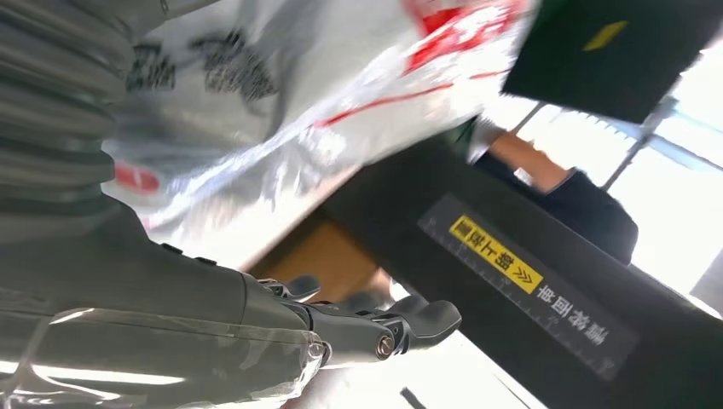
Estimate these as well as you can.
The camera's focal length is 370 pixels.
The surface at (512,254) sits 369 millimetres from the camera.
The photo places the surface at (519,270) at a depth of 361 millimetres.
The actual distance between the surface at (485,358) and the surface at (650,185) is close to 3638 millimetres.
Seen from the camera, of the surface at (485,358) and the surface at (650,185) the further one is the surface at (650,185).
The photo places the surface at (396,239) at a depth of 388 millimetres.
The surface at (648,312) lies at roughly 332 millimetres from the camera.
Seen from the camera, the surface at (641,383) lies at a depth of 308 millimetres.
